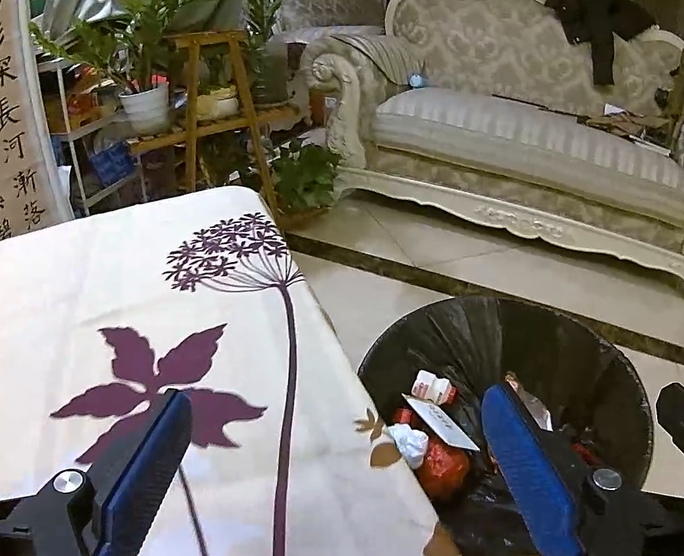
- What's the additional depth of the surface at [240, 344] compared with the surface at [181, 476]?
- 7.9 cm
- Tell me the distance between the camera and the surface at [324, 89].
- 156.4 cm
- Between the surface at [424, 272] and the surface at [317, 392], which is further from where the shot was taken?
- The surface at [424, 272]
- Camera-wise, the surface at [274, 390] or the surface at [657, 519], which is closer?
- The surface at [657, 519]
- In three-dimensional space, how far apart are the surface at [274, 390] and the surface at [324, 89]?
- 155.7 cm
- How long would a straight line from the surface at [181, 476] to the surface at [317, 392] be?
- 9.1 cm
